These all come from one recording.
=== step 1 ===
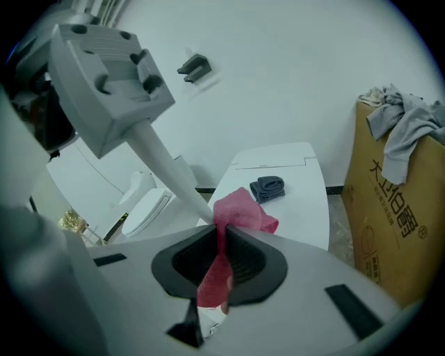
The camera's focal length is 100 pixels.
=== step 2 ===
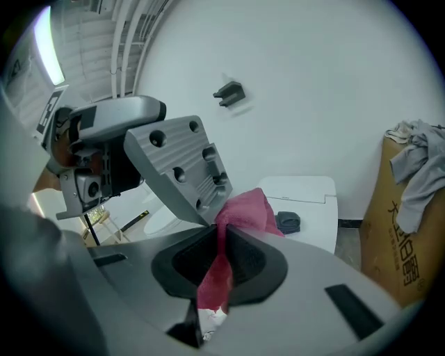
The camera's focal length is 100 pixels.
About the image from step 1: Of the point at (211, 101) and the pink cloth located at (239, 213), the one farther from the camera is the point at (211, 101).
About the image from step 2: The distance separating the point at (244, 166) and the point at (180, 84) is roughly 97.2 cm.
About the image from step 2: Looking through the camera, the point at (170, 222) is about 64.6 cm away.
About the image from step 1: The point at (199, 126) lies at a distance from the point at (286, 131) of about 58.3 cm.
